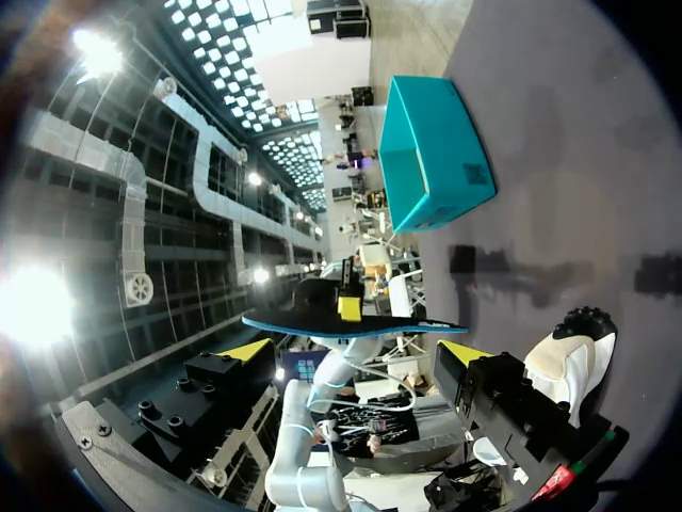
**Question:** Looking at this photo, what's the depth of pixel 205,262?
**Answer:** 4877 mm

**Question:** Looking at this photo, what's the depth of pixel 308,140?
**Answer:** 6710 mm

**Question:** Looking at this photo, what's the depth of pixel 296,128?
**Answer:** 6428 mm

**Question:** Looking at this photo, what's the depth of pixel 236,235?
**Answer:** 5866 mm

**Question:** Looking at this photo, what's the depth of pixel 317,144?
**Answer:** 6827 mm

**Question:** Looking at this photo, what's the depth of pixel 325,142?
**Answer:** 6663 mm

